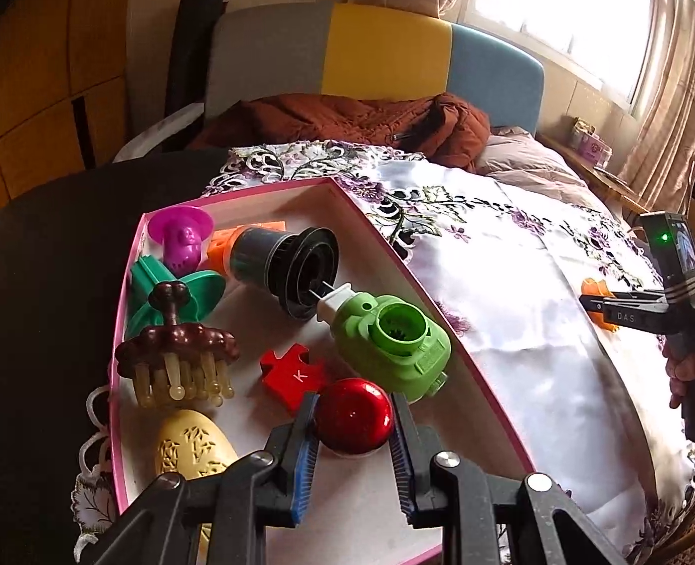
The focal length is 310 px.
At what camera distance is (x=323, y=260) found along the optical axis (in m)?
0.196

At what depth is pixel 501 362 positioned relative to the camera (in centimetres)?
19.0

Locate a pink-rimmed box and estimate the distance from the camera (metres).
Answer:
(400, 264), 0.207 metres

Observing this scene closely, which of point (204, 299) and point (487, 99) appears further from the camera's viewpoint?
point (487, 99)

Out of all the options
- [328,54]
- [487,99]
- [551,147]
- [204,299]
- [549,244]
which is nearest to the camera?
[204,299]

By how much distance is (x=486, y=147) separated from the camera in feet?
2.266

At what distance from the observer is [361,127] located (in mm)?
651

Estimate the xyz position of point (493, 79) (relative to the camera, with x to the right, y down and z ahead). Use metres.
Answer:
(0.460, -0.678, 0.763)

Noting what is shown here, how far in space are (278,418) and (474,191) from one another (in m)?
0.395

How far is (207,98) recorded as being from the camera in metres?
0.789

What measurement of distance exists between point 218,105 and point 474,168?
2.549ft

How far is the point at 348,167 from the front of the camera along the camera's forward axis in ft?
1.263

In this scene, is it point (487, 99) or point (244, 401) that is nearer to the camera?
point (244, 401)

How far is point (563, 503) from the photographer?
0.046m

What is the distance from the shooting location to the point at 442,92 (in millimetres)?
797

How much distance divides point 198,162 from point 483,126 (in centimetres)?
67.3

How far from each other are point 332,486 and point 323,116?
735mm

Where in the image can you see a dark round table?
(34, 279)

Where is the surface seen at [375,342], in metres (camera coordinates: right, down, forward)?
(0.014, 0.029, 0.147)
